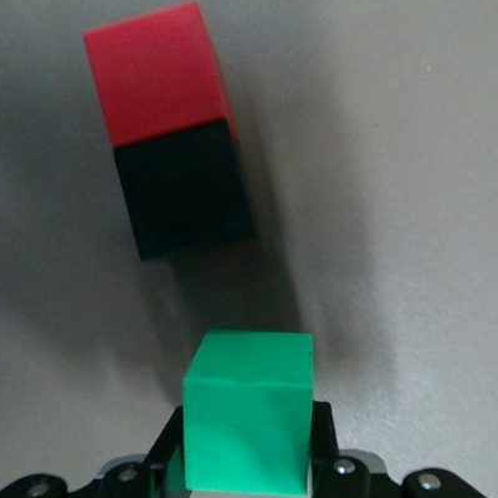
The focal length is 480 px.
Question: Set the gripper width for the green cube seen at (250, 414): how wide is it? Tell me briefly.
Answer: For the green cube seen at (250, 414), the width is 34 mm.

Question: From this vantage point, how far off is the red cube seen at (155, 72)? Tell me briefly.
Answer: The red cube seen at (155, 72) has a depth from the camera of 134 mm.

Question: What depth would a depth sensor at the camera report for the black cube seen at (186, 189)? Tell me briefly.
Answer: The distance from the camera to the black cube seen at (186, 189) is 135 mm.

